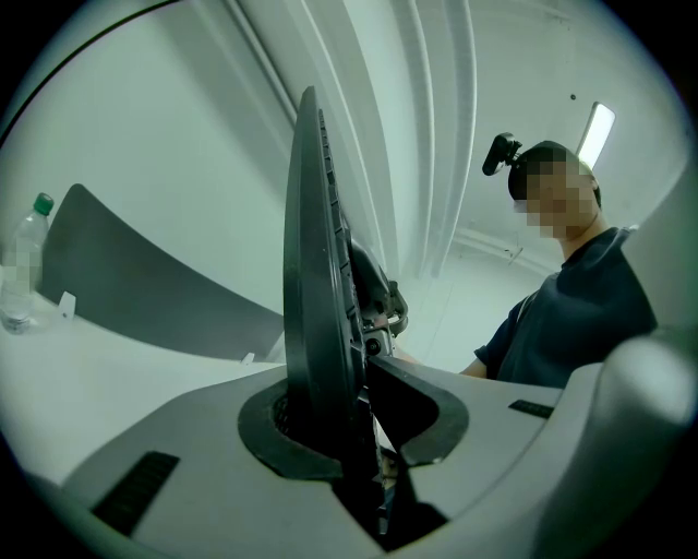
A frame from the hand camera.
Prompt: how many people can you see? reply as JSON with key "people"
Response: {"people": 1}

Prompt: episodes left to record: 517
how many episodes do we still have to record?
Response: There are 517 episodes left to record.

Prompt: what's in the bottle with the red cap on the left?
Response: the cap is green, and the bottle looks clear

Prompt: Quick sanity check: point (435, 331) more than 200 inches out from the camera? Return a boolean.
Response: false

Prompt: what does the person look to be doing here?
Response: handling a dark, flat object at a table

